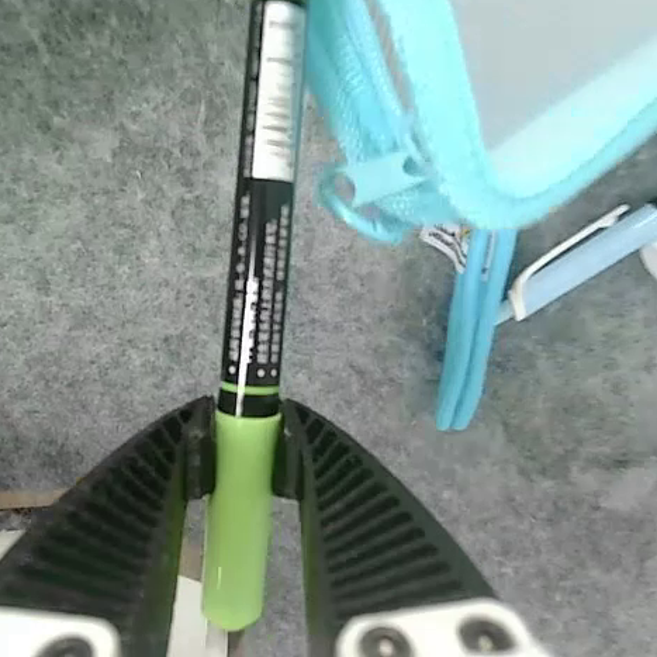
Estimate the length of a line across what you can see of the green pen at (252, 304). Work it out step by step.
Physical size ≈ 1.2 cm
Endpoints: (227, 303), (285, 307)
Size in pixels = √((285 − 227)² + (307 − 303)²) = 58 px
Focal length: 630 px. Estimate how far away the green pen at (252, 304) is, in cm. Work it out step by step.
Distance = focal length × physical size / size in pixels = 630 × 1.2 / 58 = 13.0 cm
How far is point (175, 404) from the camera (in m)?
0.222
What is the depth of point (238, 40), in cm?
18.6
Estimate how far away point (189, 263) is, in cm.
20.6
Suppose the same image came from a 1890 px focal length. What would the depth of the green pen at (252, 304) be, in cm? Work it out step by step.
Distance = focal length × physical size / size in pixels = 1890 × 1.2 / 58 = 39.1 cm
